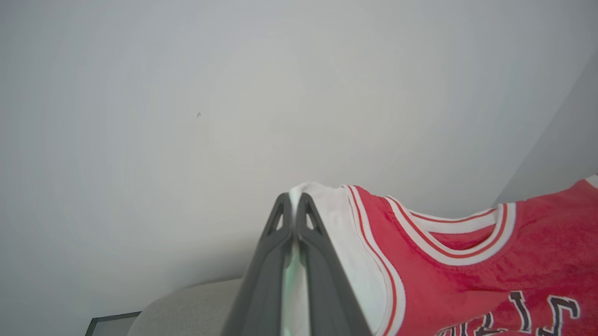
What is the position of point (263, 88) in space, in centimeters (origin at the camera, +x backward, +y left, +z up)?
(-35.5, 5.3, 11.4)

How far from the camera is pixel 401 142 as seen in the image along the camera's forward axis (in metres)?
0.45

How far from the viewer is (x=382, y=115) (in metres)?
0.41

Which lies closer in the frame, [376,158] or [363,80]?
[363,80]

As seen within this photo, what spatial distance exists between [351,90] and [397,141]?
0.15m

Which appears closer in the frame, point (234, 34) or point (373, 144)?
point (234, 34)

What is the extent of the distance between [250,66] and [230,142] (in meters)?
0.14

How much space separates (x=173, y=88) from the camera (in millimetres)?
339

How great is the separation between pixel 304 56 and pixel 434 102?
0.25 metres

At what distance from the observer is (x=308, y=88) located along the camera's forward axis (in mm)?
361

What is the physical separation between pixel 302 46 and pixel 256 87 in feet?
0.30

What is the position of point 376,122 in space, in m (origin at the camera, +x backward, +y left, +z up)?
(-0.412, -0.142, 0.073)

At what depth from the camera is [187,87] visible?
34.0 cm

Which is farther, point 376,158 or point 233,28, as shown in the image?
point 376,158

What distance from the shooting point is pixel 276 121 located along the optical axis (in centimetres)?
39.0

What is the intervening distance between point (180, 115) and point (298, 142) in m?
0.20

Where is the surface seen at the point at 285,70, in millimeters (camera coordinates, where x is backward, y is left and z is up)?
(-342, 19, 137)

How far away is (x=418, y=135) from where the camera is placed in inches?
17.32

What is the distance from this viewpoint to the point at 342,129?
0.41 m

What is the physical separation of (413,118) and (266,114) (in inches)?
10.44

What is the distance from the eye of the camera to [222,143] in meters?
0.40
